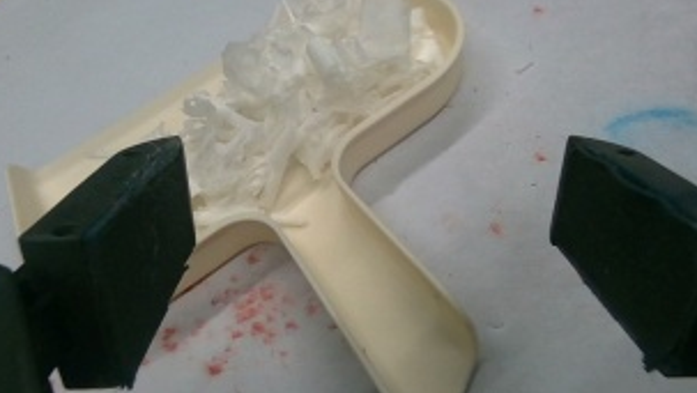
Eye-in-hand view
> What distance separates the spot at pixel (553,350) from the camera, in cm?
12.5 cm
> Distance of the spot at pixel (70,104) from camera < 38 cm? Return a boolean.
true
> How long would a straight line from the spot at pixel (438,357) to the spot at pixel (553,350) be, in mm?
29 mm
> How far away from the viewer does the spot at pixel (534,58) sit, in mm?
180 mm
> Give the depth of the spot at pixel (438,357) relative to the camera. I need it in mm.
130 mm
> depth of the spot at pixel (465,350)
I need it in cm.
13.0 cm
